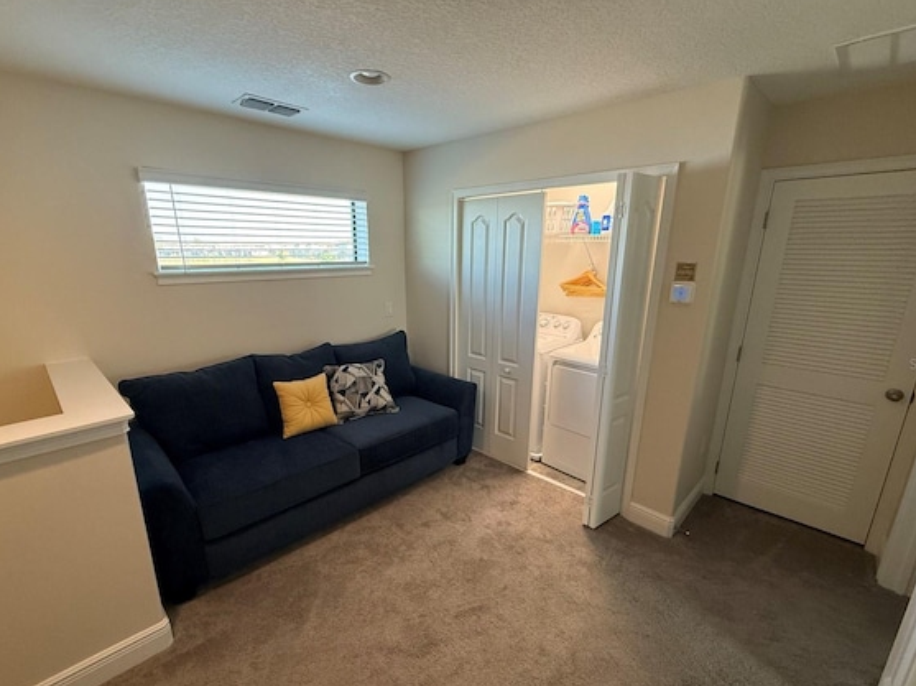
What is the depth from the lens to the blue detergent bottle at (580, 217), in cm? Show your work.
Edges: (583, 194), (580, 234)
Physical size across the view ≈ 32.0 cm
Size in the image = √((583 − 580)² + (234 − 194)²) = 40 px
Focal length ≈ 420 px
Distance from the camera = focal length × physical size ÷ size in the image = 420 × 32.0 ÷ 40 = 336.0 cm
